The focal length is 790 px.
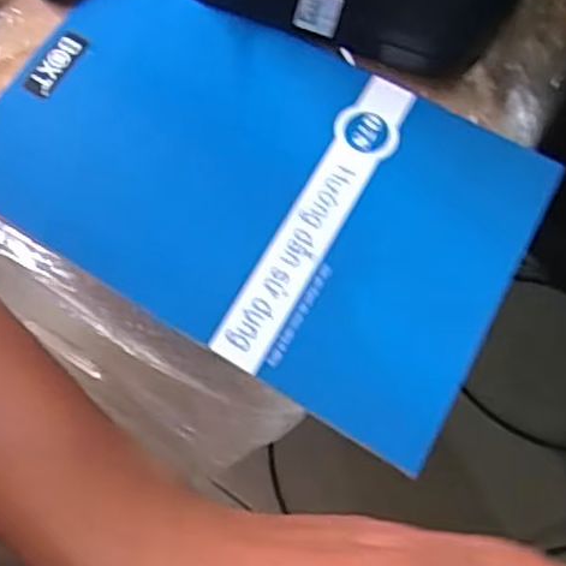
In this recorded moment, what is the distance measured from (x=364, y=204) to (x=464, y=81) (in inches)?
3.12

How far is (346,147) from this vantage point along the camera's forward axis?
0.329 m

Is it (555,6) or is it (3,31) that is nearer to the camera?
(3,31)

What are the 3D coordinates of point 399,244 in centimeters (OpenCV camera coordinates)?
(4.3, -1.6, 31.8)

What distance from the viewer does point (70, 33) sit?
321mm

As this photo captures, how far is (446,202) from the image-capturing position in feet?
1.063

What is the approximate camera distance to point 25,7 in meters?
0.322

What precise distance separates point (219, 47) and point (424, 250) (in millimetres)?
119

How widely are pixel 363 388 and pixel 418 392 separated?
0.76 inches

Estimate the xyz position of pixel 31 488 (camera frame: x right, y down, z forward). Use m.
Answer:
(-0.077, 0.063, 0.236)

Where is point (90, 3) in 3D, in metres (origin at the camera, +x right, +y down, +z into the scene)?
(-0.084, -0.123, 0.329)

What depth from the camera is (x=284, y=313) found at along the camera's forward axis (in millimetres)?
300

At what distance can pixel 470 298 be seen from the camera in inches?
12.30

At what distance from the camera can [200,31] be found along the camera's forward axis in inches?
13.03

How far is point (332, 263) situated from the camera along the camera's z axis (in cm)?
31.0

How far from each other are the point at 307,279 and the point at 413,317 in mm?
42

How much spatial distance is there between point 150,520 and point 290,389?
0.076 m

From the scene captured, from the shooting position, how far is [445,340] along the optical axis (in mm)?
306

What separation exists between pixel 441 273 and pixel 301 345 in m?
0.062

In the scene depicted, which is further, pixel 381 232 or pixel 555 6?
pixel 555 6
